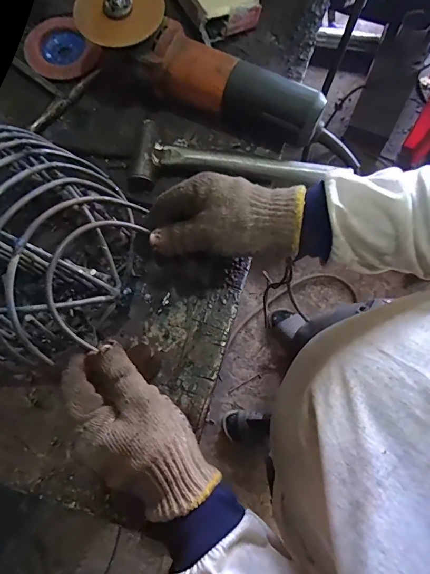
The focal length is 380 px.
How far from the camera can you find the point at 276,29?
48.9 centimetres

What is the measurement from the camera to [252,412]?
3.823ft

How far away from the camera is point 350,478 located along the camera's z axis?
230 millimetres

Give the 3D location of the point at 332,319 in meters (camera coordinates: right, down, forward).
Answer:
(0.386, 0.106, 1.241)

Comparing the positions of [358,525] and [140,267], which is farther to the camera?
[140,267]

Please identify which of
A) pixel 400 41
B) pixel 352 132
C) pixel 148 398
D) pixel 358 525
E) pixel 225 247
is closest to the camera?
pixel 358 525

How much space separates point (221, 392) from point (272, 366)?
0.189 meters

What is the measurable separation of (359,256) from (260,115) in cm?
19.3

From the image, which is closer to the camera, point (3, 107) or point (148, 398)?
point (148, 398)

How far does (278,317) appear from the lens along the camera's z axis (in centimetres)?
127.0

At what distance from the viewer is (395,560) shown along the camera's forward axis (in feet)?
0.625

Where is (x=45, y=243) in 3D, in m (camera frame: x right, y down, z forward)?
(-0.192, -0.049, 0.426)

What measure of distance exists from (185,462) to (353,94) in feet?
5.207

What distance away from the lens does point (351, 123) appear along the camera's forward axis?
1.359 meters

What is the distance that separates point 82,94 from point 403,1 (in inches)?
45.71

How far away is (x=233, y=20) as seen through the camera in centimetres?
46.0

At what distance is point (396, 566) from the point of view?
188 millimetres

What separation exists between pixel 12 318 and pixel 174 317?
0.154 metres

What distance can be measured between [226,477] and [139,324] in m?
0.951

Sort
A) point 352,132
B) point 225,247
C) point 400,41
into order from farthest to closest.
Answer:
point 352,132 > point 400,41 > point 225,247

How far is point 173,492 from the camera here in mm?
267

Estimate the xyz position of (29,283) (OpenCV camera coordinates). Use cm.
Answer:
(-19.5, -0.4, 39.9)

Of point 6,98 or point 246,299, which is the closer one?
point 6,98
